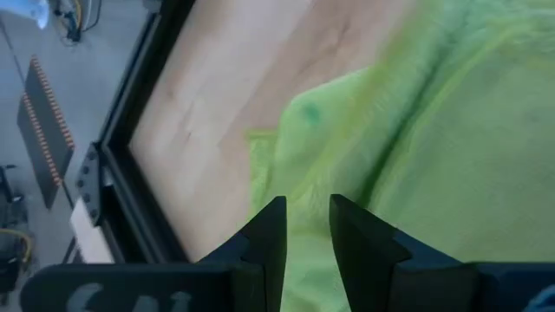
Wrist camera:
(1) Give the end-effector-frame move to the green cloth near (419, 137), all three parts. Roughly is fine. Say it as you would aloud.
Solution: Right by fifty-two millimetres, up by twenty-two millimetres and forward by twenty-four millimetres
